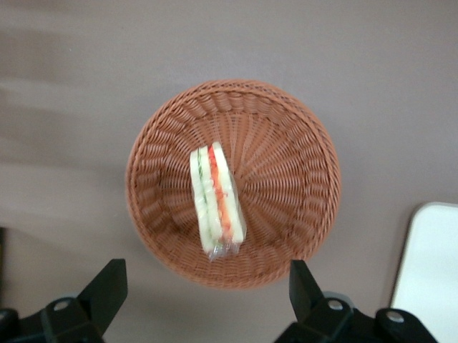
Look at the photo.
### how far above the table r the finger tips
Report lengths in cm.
27.1

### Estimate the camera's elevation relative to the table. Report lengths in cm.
42.5

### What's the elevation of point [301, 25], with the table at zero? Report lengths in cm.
0.0

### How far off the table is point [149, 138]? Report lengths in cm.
5.0

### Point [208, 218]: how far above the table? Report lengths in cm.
10.9

